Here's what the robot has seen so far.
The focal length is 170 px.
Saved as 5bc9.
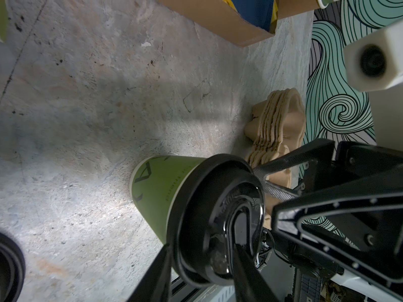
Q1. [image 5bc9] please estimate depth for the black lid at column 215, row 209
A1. 9.4cm

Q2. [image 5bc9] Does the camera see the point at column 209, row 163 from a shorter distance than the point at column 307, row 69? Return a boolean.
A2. True

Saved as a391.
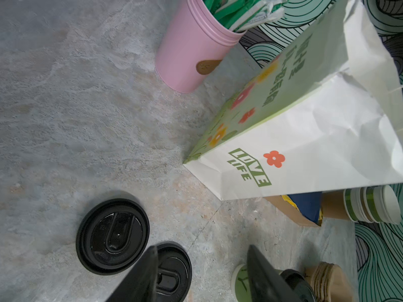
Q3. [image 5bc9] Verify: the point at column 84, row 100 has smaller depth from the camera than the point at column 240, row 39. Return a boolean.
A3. True

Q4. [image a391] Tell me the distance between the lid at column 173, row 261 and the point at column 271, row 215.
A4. 27.3cm

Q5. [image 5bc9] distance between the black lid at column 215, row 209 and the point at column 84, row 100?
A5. 14.2cm

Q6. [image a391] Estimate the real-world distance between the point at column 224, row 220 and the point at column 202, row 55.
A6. 28.9cm

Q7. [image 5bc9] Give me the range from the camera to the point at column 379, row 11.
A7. 46.3cm

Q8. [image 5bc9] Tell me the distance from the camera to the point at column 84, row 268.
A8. 16.1cm

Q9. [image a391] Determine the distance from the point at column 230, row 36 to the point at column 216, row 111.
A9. 17.0cm

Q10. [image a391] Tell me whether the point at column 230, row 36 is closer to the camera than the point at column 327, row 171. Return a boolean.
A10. False

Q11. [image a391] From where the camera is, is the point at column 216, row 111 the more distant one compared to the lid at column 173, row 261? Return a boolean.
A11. True

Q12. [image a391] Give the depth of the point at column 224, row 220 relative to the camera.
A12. 34.4cm

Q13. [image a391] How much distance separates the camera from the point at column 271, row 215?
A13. 42.0cm

